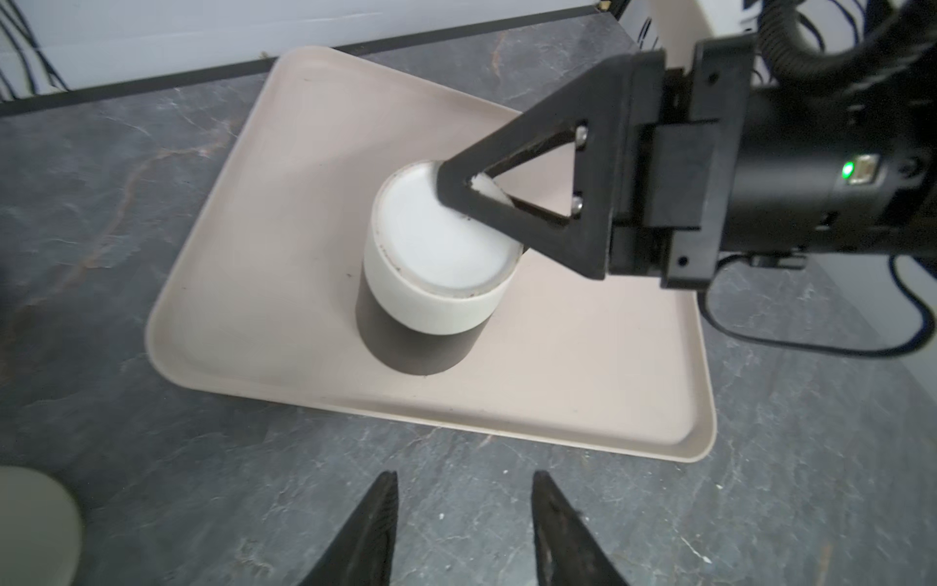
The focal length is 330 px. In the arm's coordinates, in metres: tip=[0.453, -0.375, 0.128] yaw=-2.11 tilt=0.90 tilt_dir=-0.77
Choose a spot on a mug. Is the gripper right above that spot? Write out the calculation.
Mug: at (436, 264)
Spot straight below the gripper: (408, 468)
Offset right in the picture ≈ -0.006 m (as if seen from straight overhead; perspective puts the point's pixel right of the landing spot)
Offset up in the picture ≈ 0.079 m
Picture right, in the arm's axes = (cos(yaw), sin(yaw)) = (cos(-2.11), sin(-2.11)) = (-0.513, -0.858)
Picture up, in the arm's axes = (-sin(yaw), cos(yaw)) = (0.858, -0.513)
Move = offset right * picture right + offset up * picture up = -0.006 * (-0.513, -0.858) + 0.079 * (0.858, -0.513) = (0.071, -0.035) m
Target = tip + move = (0.453, -0.375) + (0.071, -0.035) = (0.524, -0.410) m
Length of the move = sqrt(0.071^2 + (-0.035)^2) = 0.079 m
Lined up (within 0.02 m)? 0.079 >= 0.02, so no
